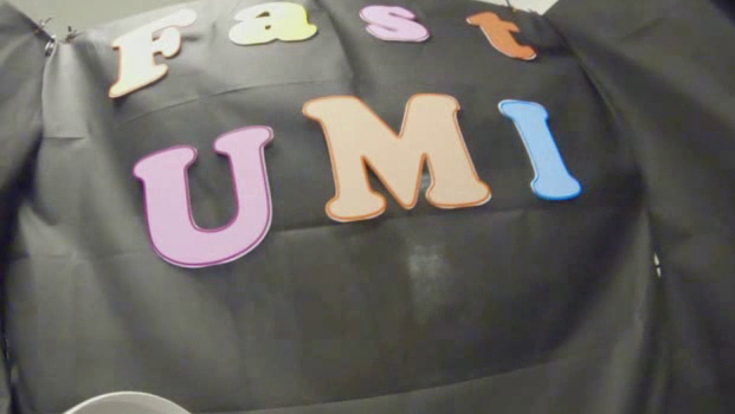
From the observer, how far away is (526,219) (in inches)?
30.29

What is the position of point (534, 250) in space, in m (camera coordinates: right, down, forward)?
(0.344, 0.079, 0.746)

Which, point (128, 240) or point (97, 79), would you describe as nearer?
point (128, 240)

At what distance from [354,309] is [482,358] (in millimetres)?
264

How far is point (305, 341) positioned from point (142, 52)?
0.914m

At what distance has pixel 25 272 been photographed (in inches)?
22.87

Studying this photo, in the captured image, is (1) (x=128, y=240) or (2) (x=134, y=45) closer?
(1) (x=128, y=240)

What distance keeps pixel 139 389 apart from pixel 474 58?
3.863 feet

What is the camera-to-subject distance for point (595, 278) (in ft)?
2.467

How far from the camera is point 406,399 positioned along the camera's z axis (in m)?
0.597

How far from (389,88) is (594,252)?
23.88 inches

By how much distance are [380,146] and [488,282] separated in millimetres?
360

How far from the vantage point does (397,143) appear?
774 millimetres

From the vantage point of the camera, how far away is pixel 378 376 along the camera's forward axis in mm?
610

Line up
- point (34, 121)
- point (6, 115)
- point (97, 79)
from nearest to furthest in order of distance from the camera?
point (6, 115), point (34, 121), point (97, 79)

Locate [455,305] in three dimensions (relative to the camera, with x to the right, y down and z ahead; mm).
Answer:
(164, 197, 676)

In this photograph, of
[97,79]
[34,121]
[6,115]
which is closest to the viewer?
[6,115]

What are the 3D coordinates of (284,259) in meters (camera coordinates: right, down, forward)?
(-0.148, 0.106, 0.676)

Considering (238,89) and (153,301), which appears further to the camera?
(238,89)

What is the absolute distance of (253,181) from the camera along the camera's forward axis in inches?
28.48

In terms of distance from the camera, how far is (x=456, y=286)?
2.264 feet

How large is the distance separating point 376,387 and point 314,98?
0.665 meters

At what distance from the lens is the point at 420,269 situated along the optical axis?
2.276 ft
